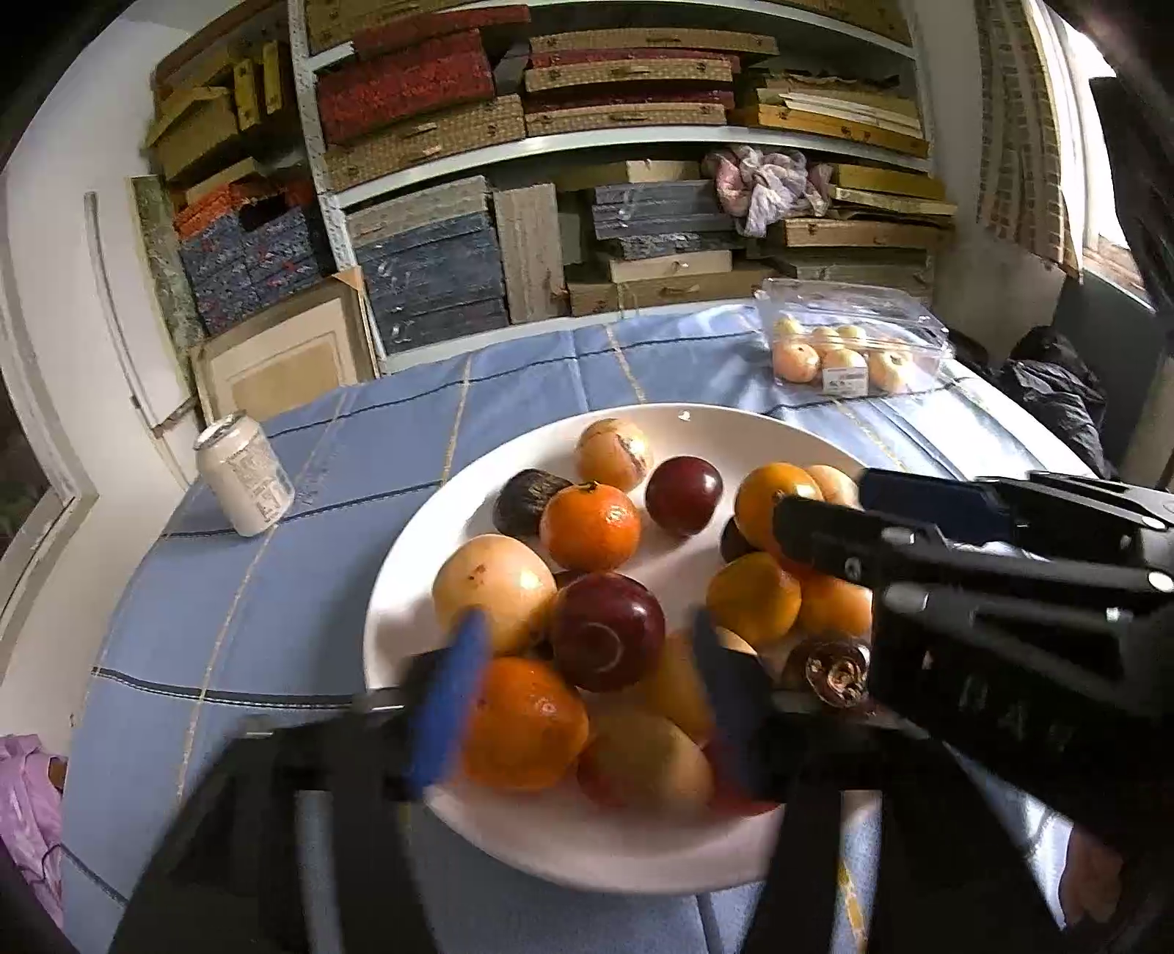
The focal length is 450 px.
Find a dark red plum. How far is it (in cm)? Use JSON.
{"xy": [606, 632], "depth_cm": 13.5}
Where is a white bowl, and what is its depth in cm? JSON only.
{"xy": [661, 434], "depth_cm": 27.2}
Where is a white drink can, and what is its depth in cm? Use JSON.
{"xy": [246, 478], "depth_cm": 26.7}
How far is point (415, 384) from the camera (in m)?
0.450
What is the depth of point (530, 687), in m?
0.130
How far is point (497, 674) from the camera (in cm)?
13.3
